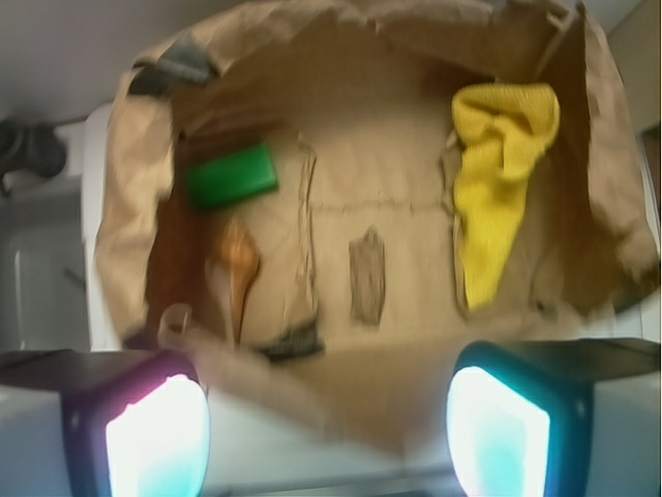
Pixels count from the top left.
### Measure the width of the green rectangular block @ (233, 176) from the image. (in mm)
The real width of the green rectangular block @ (233, 176) is roughly 35 millimetres.

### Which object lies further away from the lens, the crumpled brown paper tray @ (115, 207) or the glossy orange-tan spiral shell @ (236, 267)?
Between the crumpled brown paper tray @ (115, 207) and the glossy orange-tan spiral shell @ (236, 267), the object deeper in the scene is the glossy orange-tan spiral shell.

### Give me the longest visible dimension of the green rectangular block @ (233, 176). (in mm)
The actual length of the green rectangular block @ (233, 176) is close to 64 millimetres.

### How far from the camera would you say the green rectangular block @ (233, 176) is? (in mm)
The green rectangular block @ (233, 176) has a depth from the camera of 242 millimetres.

